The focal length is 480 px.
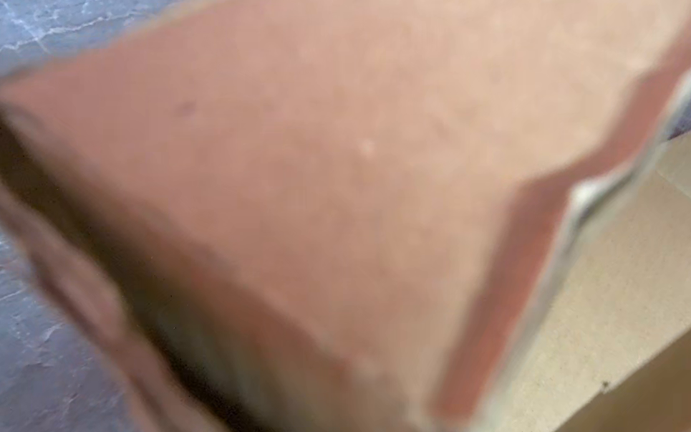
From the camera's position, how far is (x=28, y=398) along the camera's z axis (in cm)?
17.4

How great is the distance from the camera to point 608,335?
0.225m

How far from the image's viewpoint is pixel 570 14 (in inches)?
1.95

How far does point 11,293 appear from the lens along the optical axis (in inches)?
7.57

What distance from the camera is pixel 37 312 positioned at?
19.0 cm

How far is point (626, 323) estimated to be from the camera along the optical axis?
23.0 centimetres

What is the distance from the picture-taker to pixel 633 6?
5.0 centimetres
